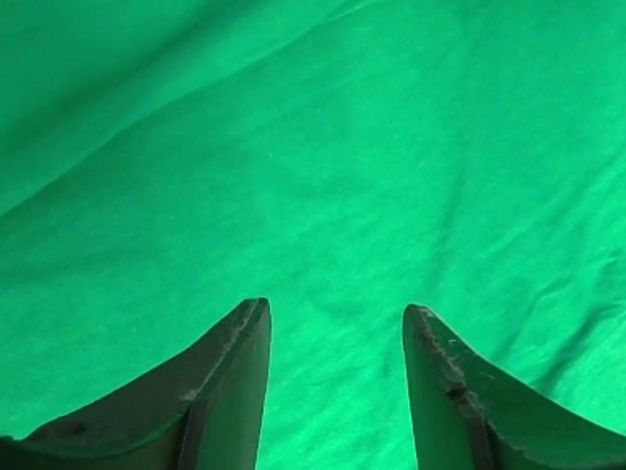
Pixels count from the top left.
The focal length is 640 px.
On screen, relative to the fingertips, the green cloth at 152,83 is higher.
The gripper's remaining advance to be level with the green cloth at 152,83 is 0.054 m.
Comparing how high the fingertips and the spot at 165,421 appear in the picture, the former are higher.
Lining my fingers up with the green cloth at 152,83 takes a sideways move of 0.048 m to the left.
